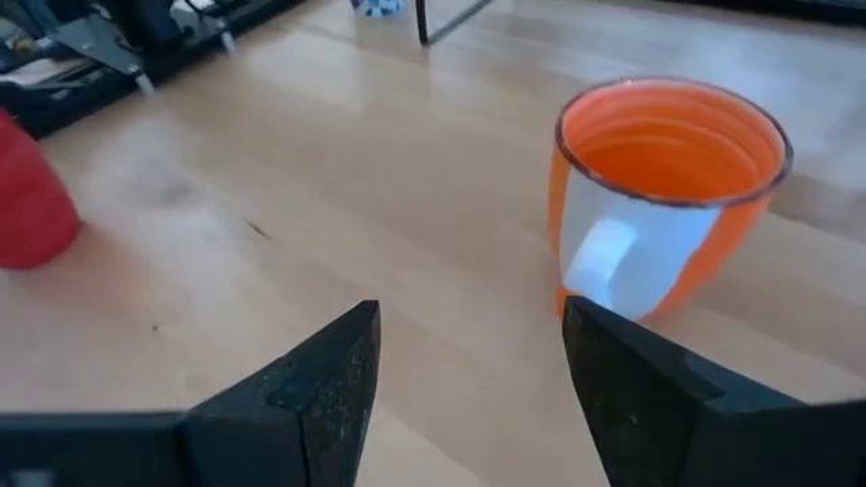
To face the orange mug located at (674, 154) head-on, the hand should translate 105 mm to the right and 21 mm up.
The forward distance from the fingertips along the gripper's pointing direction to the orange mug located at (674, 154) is 119 mm.
